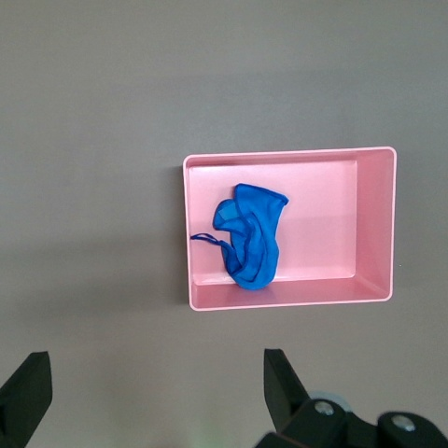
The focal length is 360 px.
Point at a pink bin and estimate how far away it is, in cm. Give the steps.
Pixel: (291, 155)
Endpoints: (186, 233), (393, 224)
Apparent span = sqrt((393 - 186)**2 + (233 - 224)**2) = 207 px
Real span ~ 33.9 cm
Distance from the camera = focal length * real span / apparent span = 360 * 33.9 / 207 = 59.0 cm
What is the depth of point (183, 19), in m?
0.603
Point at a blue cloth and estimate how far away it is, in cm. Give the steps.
Pixel: (253, 239)
Endpoints: (225, 266), (285, 196)
Apparent span = sqrt((285 - 225)**2 + (266 - 196)**2) = 92 px
Real span ~ 16.3 cm
Distance from the camera = focal length * real span / apparent span = 360 * 16.3 / 92 = 63.8 cm
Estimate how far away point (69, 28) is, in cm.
60.3
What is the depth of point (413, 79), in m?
0.619
